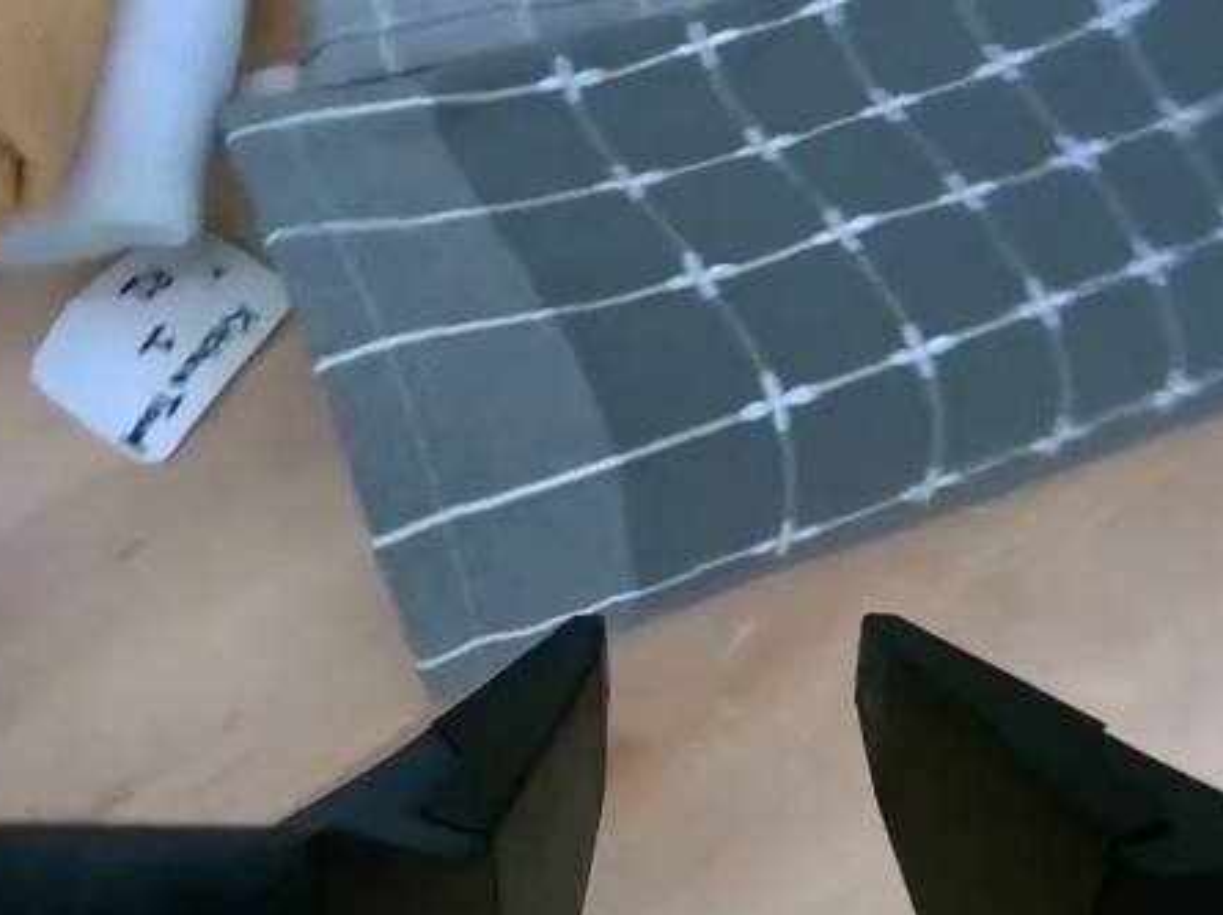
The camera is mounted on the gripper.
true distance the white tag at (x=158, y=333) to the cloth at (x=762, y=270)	13.3 cm
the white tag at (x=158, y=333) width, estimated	5.1 cm
